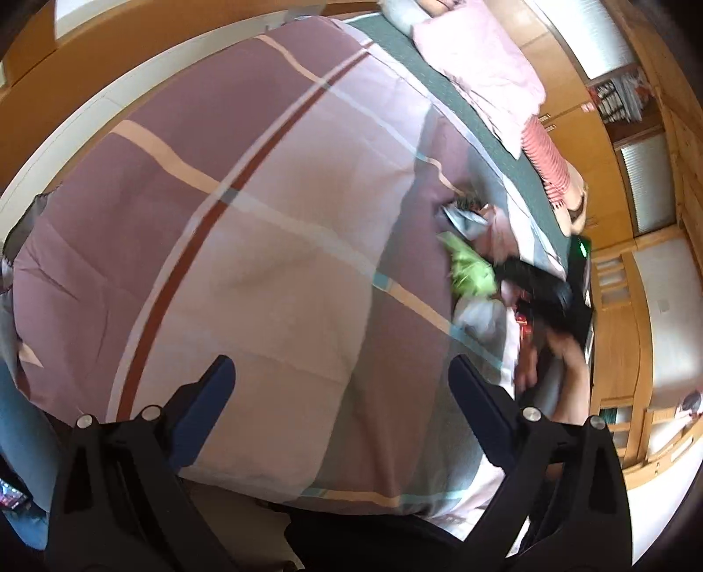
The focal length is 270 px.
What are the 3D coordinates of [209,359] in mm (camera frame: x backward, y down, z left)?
(-156, 49, 84)

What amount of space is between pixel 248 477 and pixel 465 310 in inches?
11.34

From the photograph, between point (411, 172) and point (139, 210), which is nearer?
point (139, 210)

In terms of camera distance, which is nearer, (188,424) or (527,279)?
(188,424)

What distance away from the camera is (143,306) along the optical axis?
0.138 m

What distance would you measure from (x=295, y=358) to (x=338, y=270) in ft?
0.261

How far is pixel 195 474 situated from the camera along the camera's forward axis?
0.129 m

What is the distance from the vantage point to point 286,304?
0.193 metres

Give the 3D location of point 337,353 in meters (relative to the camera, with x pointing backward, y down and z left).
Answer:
(-0.207, 0.054, 0.002)

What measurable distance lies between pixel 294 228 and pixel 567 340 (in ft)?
0.912

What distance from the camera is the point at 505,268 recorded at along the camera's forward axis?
0.860ft

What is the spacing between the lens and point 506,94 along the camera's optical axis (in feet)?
1.685

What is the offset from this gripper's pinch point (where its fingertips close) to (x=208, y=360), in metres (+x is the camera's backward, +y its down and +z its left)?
(-0.025, 0.015, 0.084)

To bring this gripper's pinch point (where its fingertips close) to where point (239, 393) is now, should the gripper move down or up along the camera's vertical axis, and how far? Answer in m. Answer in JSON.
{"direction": "down", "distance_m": 0.038}

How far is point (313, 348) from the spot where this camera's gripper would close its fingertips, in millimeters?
71

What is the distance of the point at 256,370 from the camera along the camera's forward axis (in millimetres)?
171

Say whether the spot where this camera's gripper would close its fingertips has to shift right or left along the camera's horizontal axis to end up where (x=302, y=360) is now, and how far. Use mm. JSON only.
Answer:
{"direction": "left", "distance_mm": 27}

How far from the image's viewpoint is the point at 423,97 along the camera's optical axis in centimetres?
39.5

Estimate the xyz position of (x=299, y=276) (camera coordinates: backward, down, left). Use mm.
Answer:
(-203, -5, 30)

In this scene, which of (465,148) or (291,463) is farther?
(465,148)

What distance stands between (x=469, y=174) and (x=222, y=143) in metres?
0.400

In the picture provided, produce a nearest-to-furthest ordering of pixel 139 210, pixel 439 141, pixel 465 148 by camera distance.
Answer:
pixel 139 210 → pixel 439 141 → pixel 465 148

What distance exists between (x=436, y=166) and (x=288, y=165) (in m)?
0.233

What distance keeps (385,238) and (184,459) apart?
0.790ft

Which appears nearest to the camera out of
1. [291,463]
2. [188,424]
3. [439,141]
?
[188,424]

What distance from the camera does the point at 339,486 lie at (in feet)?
0.598

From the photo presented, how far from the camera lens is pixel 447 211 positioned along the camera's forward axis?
1.052 ft
